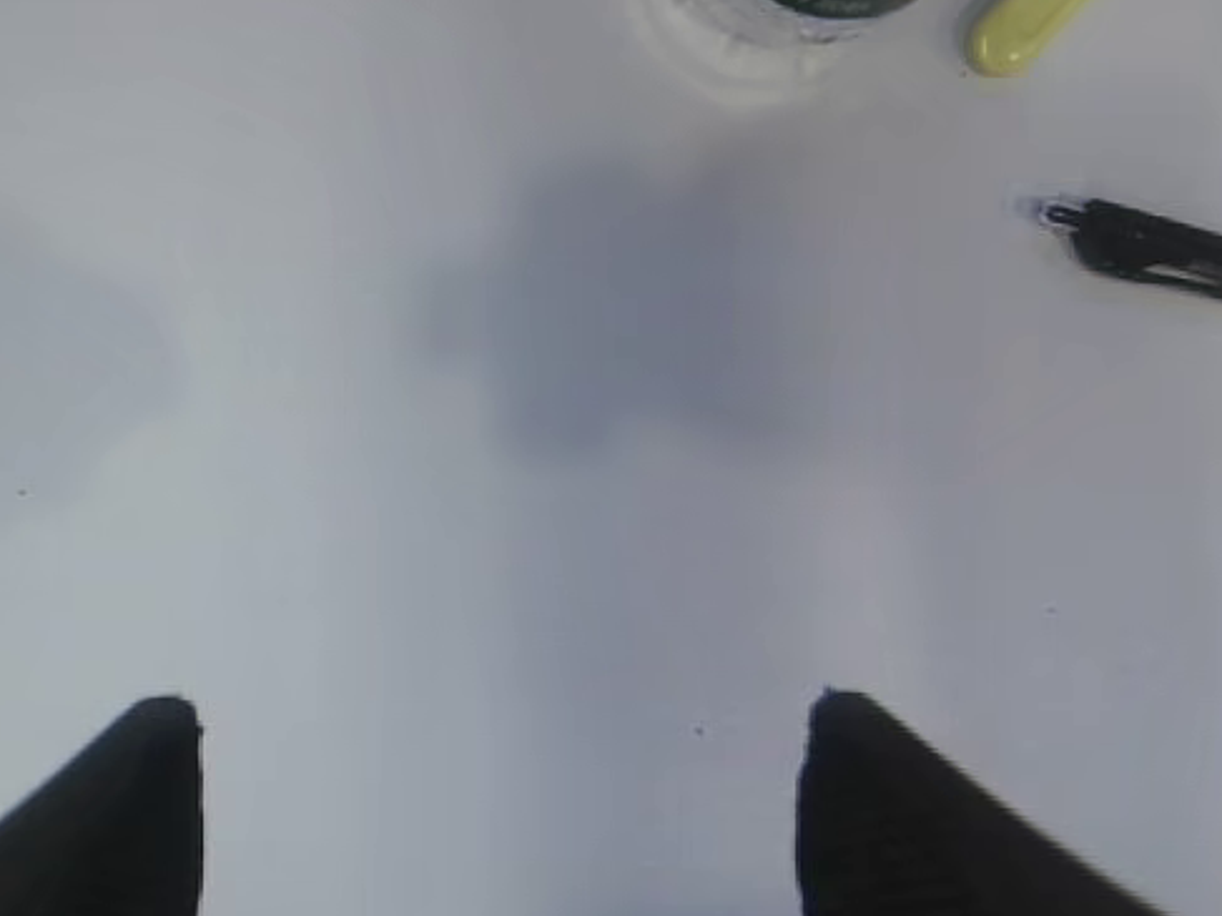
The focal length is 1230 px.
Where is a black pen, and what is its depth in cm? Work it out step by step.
Position in the image: (1120, 242)
Edges: (1149, 282), (1167, 219)
Size in pixels = √((1167 − 1149)² + (282 − 219)²) = 66 px
True size ≈ 1.5 cm
Depth = focal length × true size ÷ size in pixels = 1230 × 1.5 ÷ 66 = 28.0 cm
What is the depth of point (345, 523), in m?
0.272
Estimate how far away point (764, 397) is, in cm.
28.5
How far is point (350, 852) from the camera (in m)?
0.271
